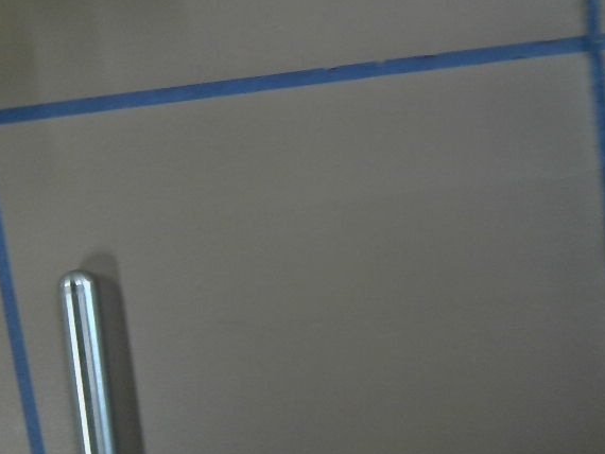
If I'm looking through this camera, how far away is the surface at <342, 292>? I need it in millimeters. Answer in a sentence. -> The surface at <342, 292> sits 300 millimeters from the camera.
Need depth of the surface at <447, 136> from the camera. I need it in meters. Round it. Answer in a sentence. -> The depth of the surface at <447, 136> is 0.29 meters.
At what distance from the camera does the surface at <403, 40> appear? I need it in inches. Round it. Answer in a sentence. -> The distance between the lens and the surface at <403, 40> is 11 inches.
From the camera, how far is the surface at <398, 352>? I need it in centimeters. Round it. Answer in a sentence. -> The z-distance from the camera to the surface at <398, 352> is 30 centimeters.
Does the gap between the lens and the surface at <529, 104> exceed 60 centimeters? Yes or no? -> No.
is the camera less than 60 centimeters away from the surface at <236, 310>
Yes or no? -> Yes.
